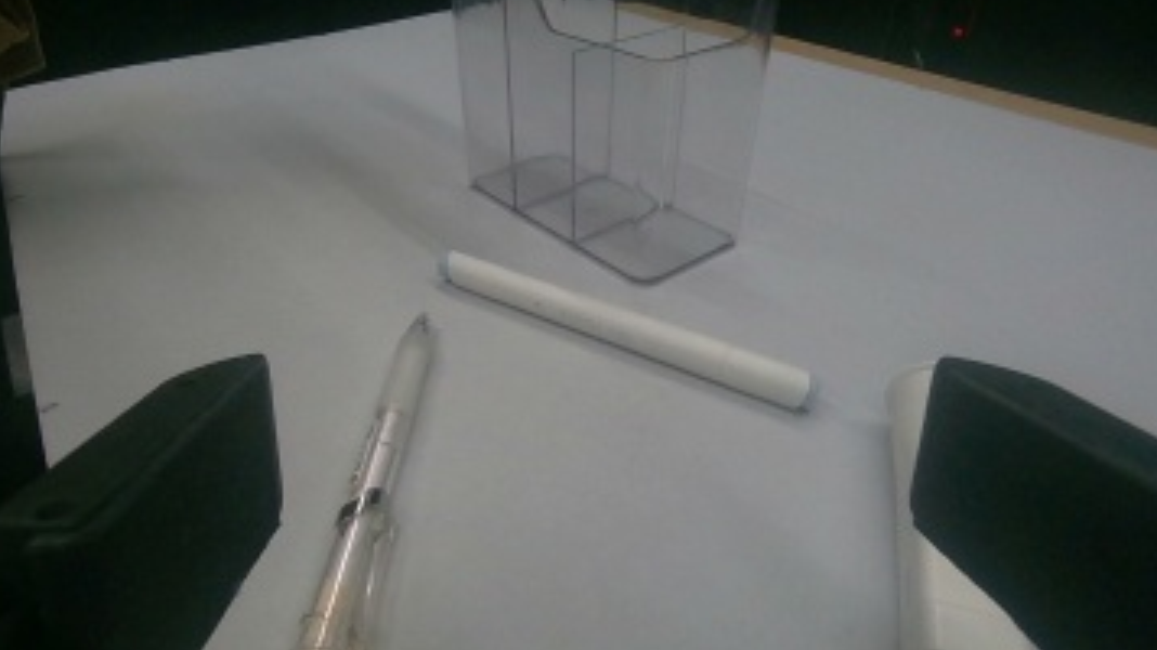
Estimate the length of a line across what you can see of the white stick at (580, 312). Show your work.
Physical size ≈ 13.9 cm
Edges: (444, 264), (812, 395)
Apparent size = √((812 − 444)² + (395 − 264)²) = 391 px
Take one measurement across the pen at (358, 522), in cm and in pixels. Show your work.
Physical size ≈ 1.4 cm
Edges: (339, 517), (392, 532)
Apparent size = √((392 − 339)² + (532 − 517)²) = 55 px
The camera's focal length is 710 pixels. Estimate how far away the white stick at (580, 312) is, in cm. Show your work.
Depth = focal length × physical size ÷ apparent size = 710 × 13.9 ÷ 391 = 25.2 cm
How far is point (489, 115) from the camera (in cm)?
31.2
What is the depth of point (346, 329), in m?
0.261
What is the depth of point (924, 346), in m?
0.243
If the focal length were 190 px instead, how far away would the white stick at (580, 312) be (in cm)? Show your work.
Depth = focal length × physical size ÷ apparent size = 190 × 13.9 ÷ 391 = 6.8 cm
